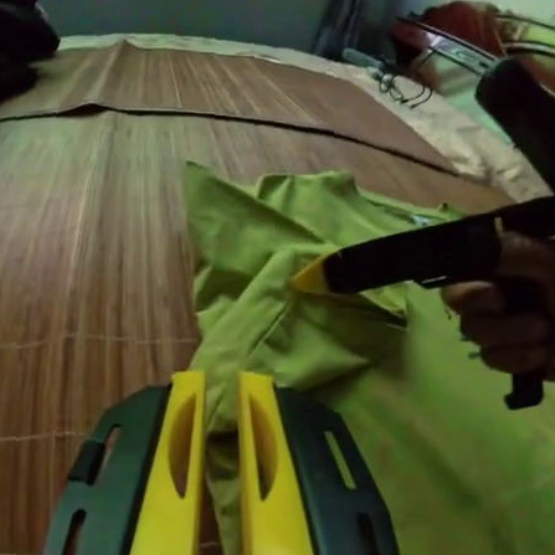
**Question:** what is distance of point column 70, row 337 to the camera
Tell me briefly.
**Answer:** 26.0 cm or so.

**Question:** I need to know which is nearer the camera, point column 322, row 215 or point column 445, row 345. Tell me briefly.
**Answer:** Point column 445, row 345 sits closer.

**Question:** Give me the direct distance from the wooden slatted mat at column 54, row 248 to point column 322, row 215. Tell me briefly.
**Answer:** Close to 34.1 cm.

